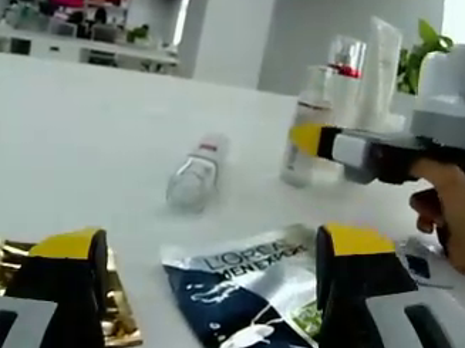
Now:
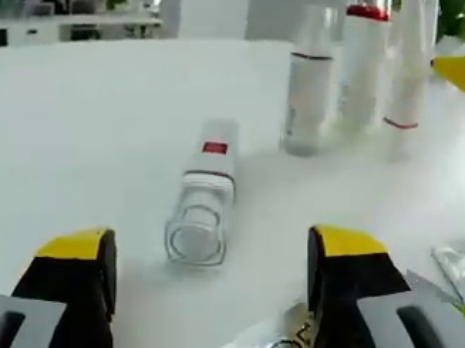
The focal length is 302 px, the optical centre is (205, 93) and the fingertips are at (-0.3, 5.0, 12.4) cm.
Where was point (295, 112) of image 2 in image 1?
[296, 150]
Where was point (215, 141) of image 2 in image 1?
[208, 144]
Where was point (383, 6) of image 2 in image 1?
[355, 66]
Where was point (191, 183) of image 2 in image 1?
[179, 177]
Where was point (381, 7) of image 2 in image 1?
[354, 67]
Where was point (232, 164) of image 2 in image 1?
[220, 160]
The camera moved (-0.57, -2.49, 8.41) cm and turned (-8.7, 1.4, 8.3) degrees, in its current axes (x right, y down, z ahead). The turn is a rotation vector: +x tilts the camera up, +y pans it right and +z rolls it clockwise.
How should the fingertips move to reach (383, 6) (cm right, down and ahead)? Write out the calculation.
In image 1: (355, 66)
Lens distortion: too large to triangulate
Depth ≈ 24.3 cm
Right of the camera ≈ 16.9 cm
Down from the camera ≈ -8.3 cm
From the fingertips = (right, down, depth) − fingertips = (16.9, -8.3, 24.3) − (-0.3, 5.0, 12.4) = (17.2, -13.3, 11.9) cm
Is that point where the fingertips would close? no
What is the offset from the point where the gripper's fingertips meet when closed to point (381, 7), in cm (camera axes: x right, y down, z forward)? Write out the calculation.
In image 1: (354, 67)
Lens distortion: too large to triangulate
Depth ≈ 24.3 cm
Right of the camera ≈ 16.7 cm
Down from the camera ≈ -8.1 cm
From the fingertips = (right, down, depth) − fingertips = (16.7, -8.1, 24.3) − (-0.3, 5.0, 12.4) = (17.0, -13.1, 11.9) cm
Is that point where the fingertips would close? no
